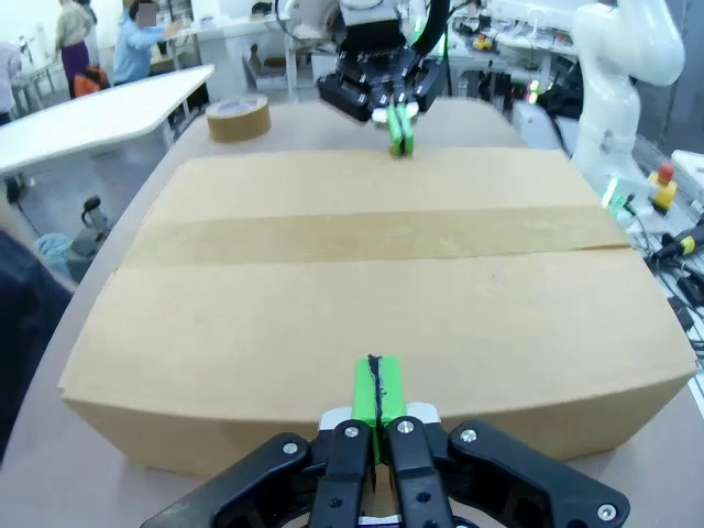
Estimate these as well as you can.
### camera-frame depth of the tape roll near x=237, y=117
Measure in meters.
Estimated at 0.590 meters.

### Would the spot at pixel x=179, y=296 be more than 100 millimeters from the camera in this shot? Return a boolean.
true

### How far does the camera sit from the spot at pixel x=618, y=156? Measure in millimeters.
Roughly 572 millimeters from the viewpoint.

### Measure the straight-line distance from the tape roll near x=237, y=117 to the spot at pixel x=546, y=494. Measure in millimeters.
Around 635 millimeters, point to point.

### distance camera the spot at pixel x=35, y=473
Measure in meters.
0.213 meters.

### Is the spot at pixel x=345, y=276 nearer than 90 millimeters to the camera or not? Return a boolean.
false

